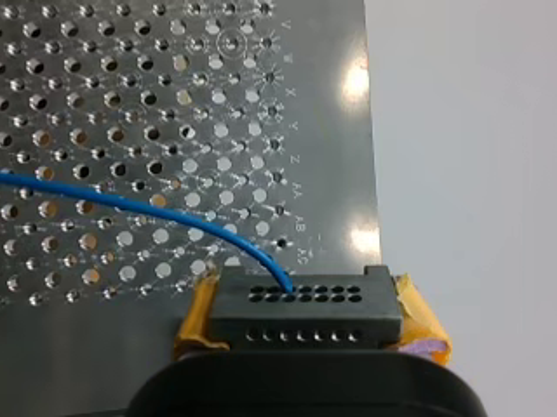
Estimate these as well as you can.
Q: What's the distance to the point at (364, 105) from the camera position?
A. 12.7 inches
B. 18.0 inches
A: A. 12.7 inches
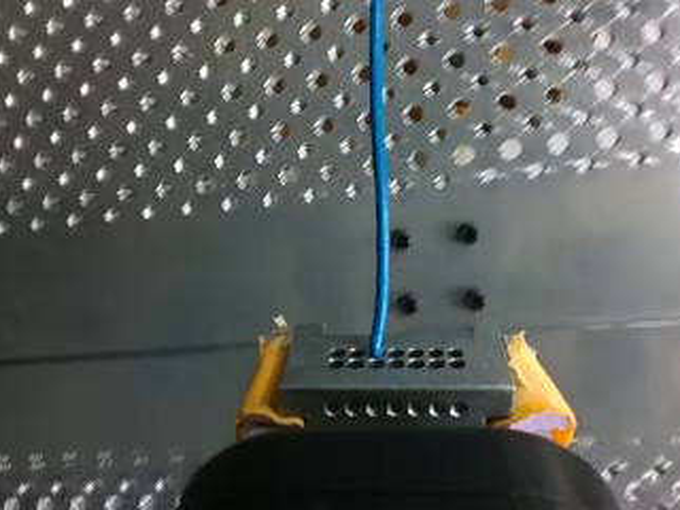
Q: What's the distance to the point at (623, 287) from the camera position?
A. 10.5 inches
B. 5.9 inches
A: A. 10.5 inches
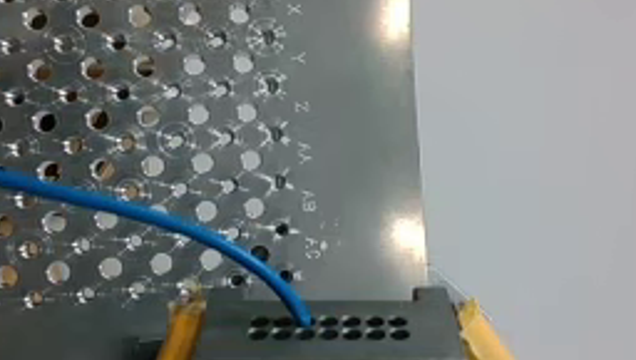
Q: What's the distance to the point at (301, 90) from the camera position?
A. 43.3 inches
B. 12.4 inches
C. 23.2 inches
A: B. 12.4 inches
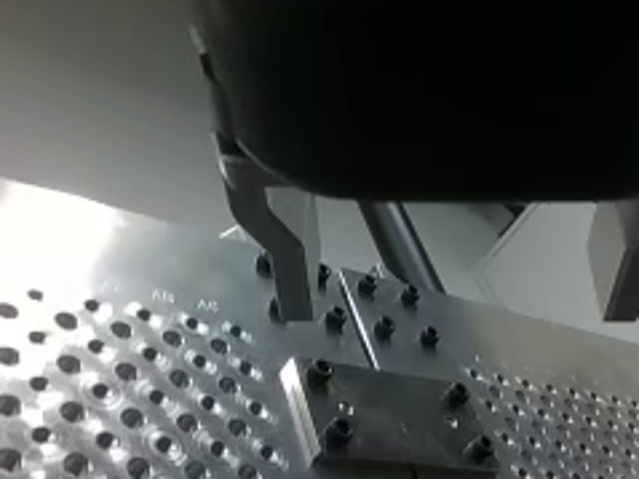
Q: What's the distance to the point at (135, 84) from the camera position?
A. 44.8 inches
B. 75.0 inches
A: B. 75.0 inches
